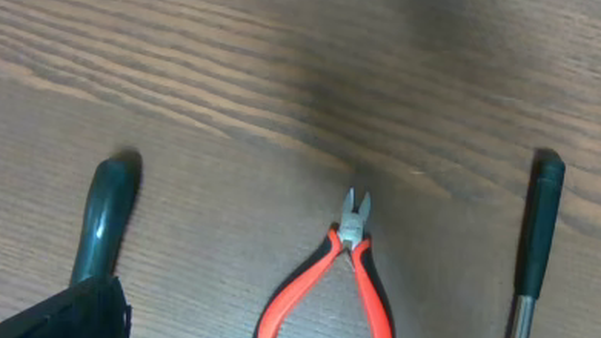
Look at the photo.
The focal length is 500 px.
[INFO] the black handle at (116, 182) offset left or right: Left by 14 cm.
[INFO] the curved black-and-red handle at (300, 281) distance (gripper tips): 18 cm.
